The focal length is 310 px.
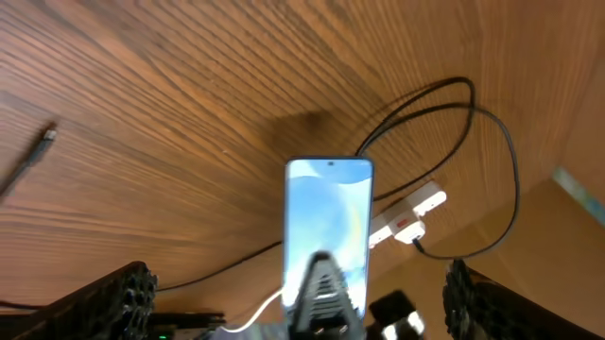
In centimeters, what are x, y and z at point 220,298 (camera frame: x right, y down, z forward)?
(-15.0, 23.4, 55.6)

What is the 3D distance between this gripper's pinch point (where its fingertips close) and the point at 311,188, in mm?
160

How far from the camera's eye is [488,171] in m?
0.569

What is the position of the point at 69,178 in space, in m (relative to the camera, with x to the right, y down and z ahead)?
(-0.187, 0.006, 0.243)

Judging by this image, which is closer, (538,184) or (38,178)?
(38,178)

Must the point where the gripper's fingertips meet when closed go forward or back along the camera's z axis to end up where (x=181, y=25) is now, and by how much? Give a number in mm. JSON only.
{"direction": "forward", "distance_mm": 94}

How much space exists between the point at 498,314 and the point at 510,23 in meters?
0.323

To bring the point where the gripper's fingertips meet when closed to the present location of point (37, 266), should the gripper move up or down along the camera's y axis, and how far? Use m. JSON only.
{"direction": "down", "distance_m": 0.064}

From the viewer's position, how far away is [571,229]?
702 mm

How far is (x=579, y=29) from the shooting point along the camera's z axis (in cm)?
34.3

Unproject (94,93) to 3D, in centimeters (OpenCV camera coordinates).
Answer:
(-13.8, -5.1, 20.1)

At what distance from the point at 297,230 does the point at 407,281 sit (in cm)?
70.0

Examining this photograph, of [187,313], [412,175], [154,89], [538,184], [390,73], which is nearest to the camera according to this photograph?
[154,89]

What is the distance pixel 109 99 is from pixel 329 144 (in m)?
0.204

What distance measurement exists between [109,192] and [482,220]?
843mm

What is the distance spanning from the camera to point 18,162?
0.218 m

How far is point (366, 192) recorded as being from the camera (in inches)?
10.35

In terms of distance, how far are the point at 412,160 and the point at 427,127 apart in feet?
0.200

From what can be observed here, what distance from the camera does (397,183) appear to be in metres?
0.468

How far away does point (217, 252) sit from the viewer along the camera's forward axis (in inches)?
16.70

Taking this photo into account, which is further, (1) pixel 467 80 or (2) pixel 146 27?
(1) pixel 467 80

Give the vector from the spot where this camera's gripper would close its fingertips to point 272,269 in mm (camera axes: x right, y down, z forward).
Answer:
(-53, 142, 448)

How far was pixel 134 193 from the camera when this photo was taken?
28.2 centimetres

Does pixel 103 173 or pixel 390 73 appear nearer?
pixel 103 173

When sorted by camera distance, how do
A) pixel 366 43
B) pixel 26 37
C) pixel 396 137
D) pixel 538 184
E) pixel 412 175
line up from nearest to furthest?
pixel 26 37 → pixel 366 43 → pixel 396 137 → pixel 412 175 → pixel 538 184

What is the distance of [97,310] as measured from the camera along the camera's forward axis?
0.072 m

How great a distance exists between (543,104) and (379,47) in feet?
1.135
